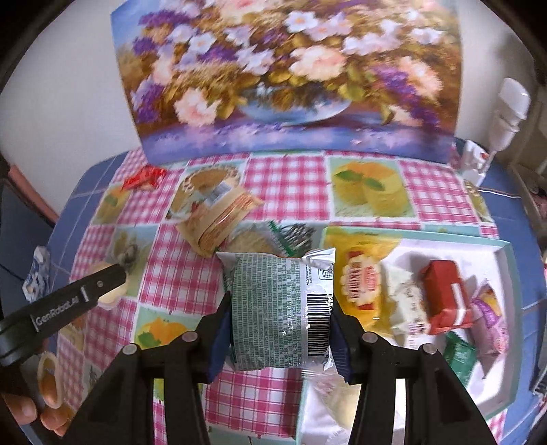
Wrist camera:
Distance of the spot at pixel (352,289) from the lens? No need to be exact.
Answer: 16 cm.
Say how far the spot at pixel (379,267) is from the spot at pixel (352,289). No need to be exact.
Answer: 3 cm.
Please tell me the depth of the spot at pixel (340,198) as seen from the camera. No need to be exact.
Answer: 26 cm.
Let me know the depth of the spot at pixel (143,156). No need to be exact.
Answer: 41 cm.
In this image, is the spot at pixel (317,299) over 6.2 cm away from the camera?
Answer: Yes.
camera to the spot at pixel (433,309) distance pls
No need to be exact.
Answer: 16 cm.
